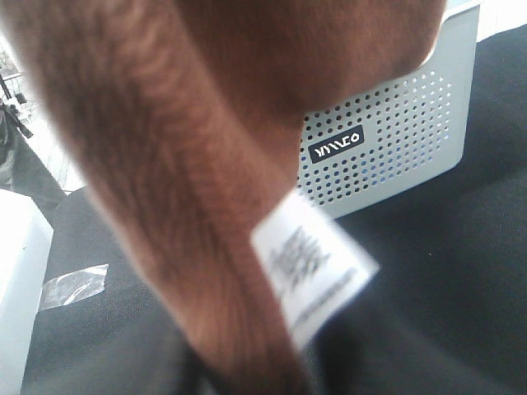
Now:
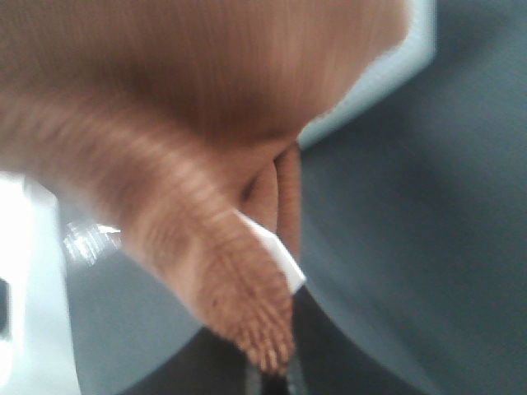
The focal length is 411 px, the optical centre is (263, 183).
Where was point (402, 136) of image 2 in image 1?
[460, 235]
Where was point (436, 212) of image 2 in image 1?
[497, 335]
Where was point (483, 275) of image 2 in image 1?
out of view
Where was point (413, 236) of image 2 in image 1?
[465, 359]
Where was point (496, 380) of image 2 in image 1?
out of view
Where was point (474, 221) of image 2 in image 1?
out of view
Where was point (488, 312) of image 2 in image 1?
out of view
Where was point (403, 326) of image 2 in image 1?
out of view
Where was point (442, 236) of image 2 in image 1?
[503, 367]
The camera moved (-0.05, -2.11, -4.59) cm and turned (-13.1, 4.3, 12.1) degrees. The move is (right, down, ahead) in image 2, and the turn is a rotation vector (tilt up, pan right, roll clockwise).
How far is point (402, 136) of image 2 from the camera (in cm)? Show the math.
In image 1: (460, 235)
Lens distortion: small
With the camera's turn undone = (460, 235) rotated by (13.1, -4.3, -12.1) degrees = (421, 103)
Shift in y = 103 - 136 = -33 px
Pixels from centre = 103 - 183 = -80 px
Depth = (focal length × move down - pixels from centre × move ahead) / shift = (411 × (-2.11) - (-80) × (-4.59)) / (-33) = (-867.21 - 367.2) / (-33) = -1234.41 / (-33) = 37.4 cm
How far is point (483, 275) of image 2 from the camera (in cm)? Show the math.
In image 1: out of view, so can't triangulate
Estimated depth ≈ 30.2 cm
